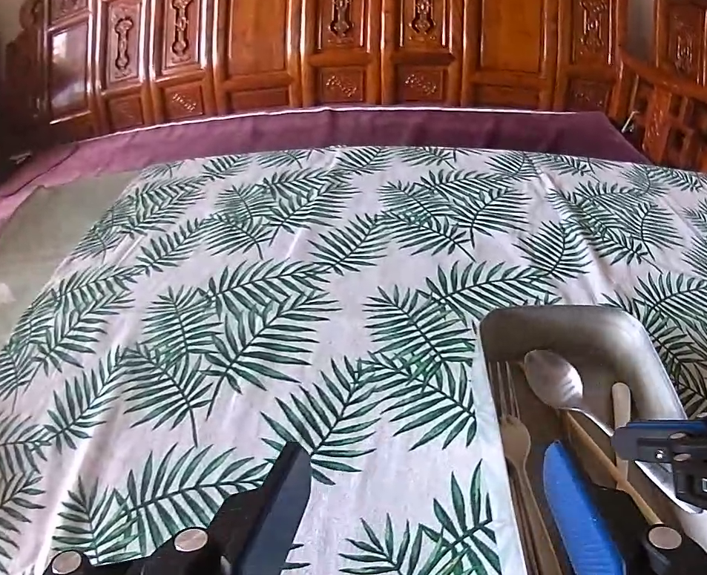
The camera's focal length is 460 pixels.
Prompt: Is the spoon at x=553, y=382 at less than 700 millimetres from the camera? Answer in JSON.
Response: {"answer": true}

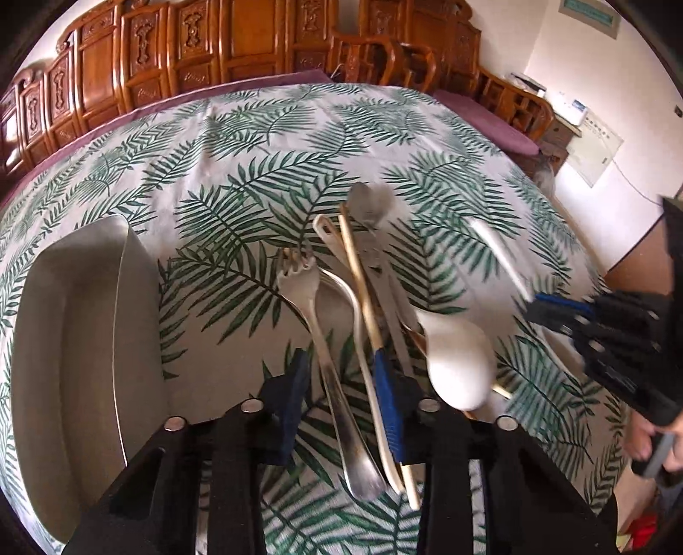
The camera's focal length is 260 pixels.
Prompt: Is the spot at pixel x=166, y=165 at less than 100 millimetres from the camera? Answer in JSON.
Response: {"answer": false}

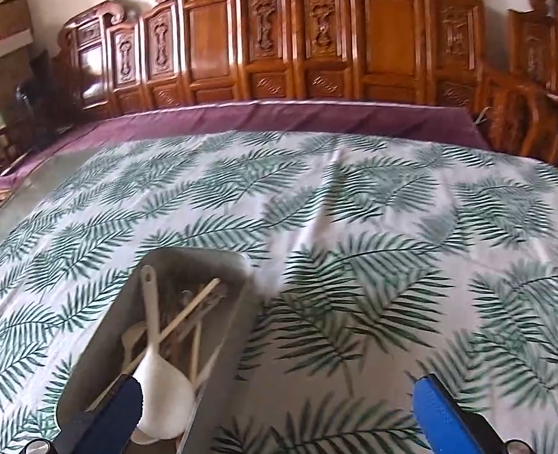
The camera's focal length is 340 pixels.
Prompt: Is the white spoon at x=166, y=398 at less than 400 millimetres from the camera? Answer in JSON.
Response: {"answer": true}

